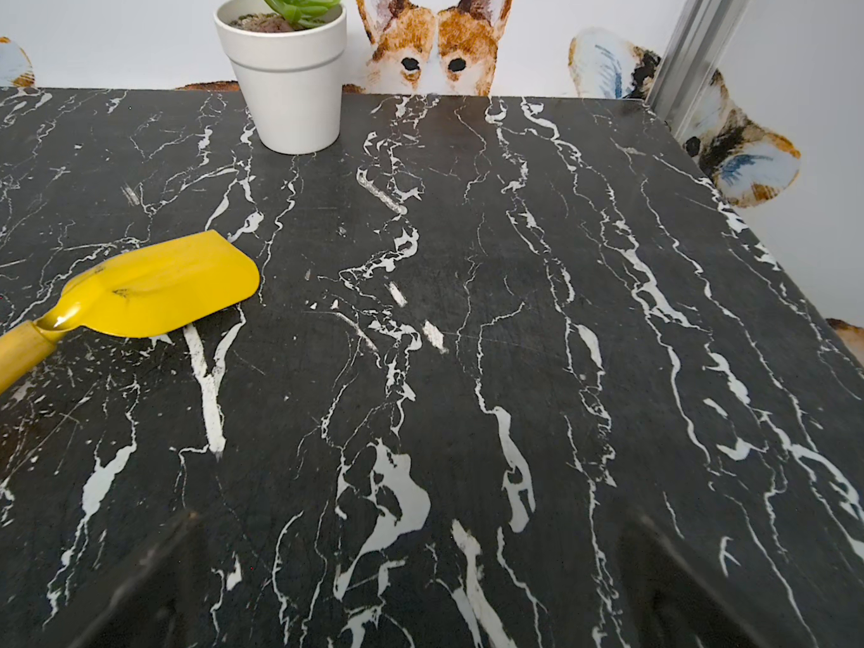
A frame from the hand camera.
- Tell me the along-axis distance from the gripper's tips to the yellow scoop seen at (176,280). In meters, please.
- about 0.136 m
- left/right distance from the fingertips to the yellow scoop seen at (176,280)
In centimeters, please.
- left 12.5 cm
